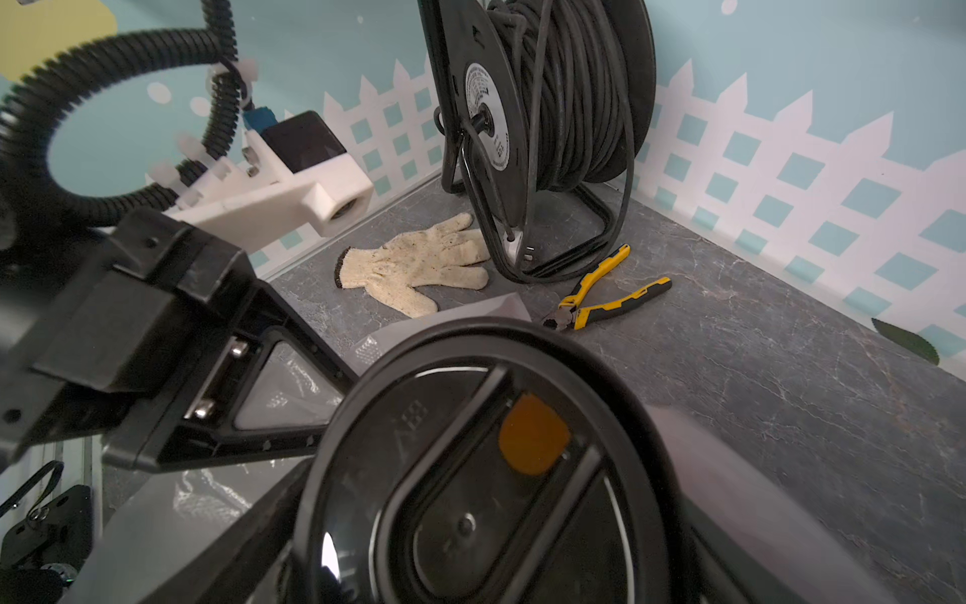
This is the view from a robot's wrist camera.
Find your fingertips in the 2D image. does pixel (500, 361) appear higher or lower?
Higher.
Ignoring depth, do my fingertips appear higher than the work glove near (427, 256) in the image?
No.
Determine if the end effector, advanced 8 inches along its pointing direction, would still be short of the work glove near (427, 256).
Yes.
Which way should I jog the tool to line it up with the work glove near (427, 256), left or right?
Left.
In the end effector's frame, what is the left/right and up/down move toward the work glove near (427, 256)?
2.7 inches to the left / 3.1 inches down.
